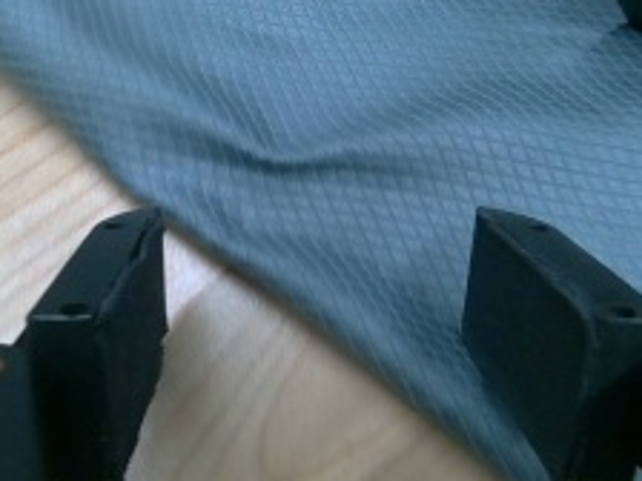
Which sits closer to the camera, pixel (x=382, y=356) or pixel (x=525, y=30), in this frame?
pixel (x=382, y=356)

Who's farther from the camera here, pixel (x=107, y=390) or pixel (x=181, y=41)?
pixel (x=181, y=41)

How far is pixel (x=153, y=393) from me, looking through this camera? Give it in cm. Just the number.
10.1

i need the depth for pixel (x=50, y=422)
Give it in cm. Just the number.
6.8

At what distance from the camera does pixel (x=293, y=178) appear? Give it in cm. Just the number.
12.1

